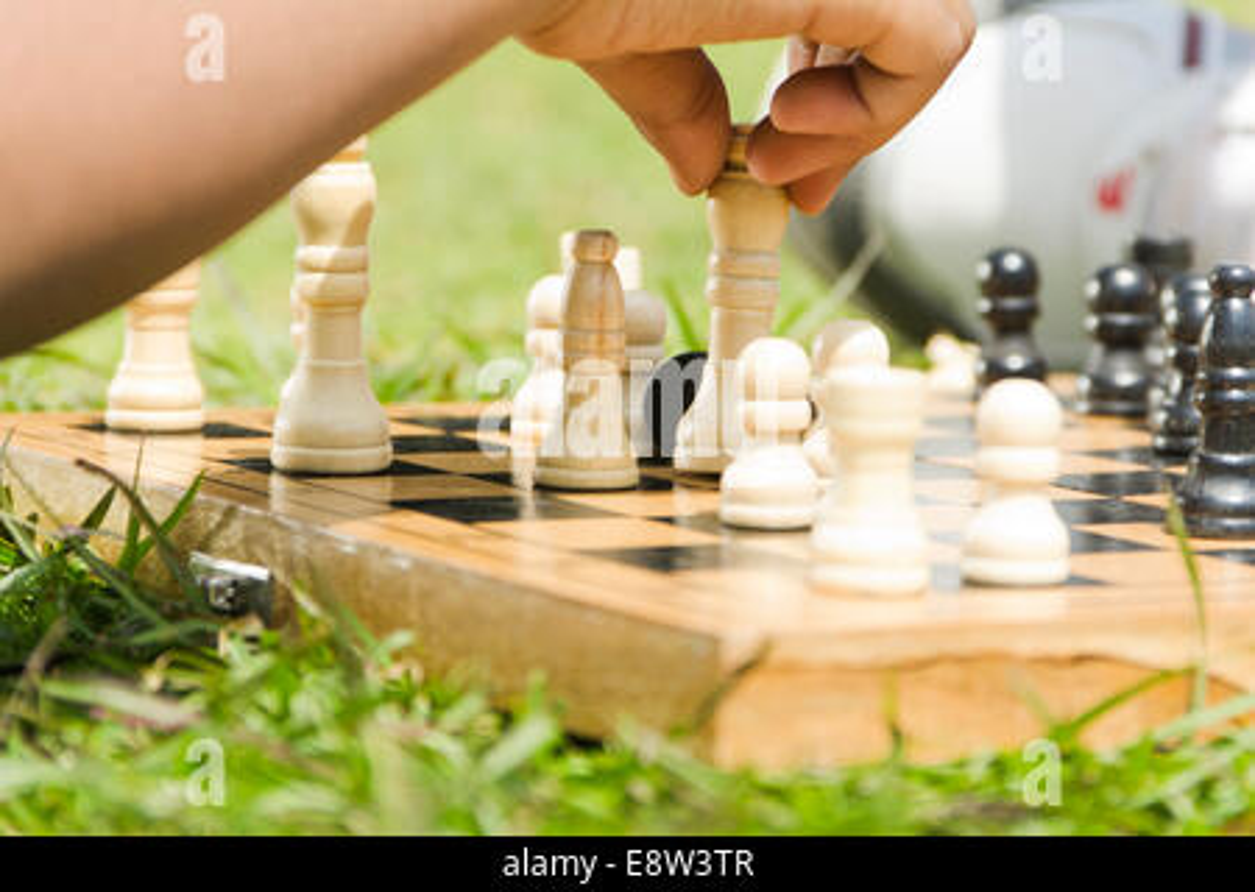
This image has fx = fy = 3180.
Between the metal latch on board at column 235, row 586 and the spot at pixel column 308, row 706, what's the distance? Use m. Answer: 0.069 meters
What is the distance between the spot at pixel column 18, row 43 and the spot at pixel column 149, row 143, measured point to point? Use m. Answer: 0.033 meters
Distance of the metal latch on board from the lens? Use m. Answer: 0.698 meters
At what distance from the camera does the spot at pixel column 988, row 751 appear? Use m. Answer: 0.625 meters
